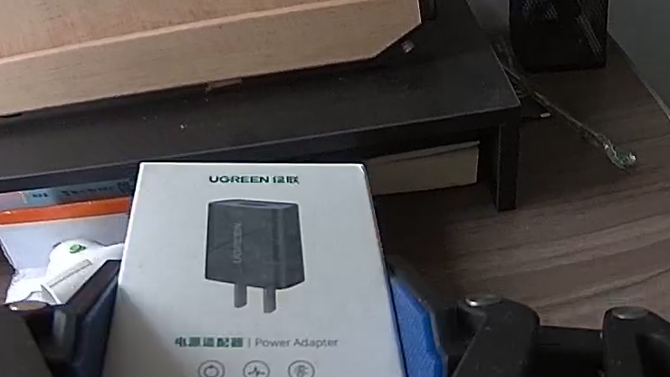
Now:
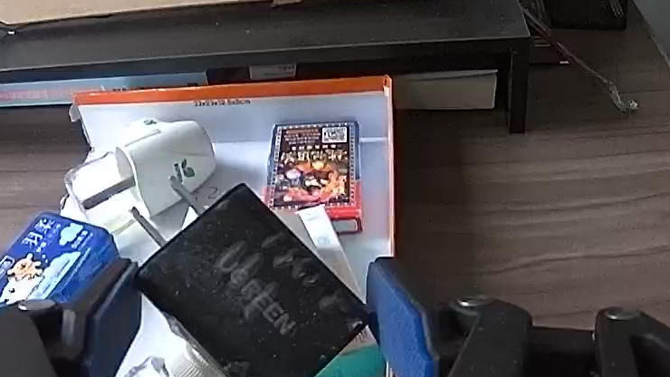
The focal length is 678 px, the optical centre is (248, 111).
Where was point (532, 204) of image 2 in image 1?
[538, 300]
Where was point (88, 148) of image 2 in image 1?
[11, 270]
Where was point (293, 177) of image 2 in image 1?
hidden
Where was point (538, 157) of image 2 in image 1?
[535, 238]
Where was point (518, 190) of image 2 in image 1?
[518, 284]
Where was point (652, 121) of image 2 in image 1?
[655, 177]
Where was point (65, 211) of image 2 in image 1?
out of view
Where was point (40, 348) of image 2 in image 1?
on the gripper
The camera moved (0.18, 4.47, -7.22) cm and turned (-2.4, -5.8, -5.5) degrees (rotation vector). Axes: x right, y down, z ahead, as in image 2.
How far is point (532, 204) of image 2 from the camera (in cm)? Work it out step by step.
In image 1: (538, 300)
Lens distortion: too large to triangulate
Estimated depth ≈ 38.1 cm
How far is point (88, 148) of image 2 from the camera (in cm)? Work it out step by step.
In image 1: (11, 270)
Lens distortion: too large to triangulate
Estimated depth ≈ 51.0 cm
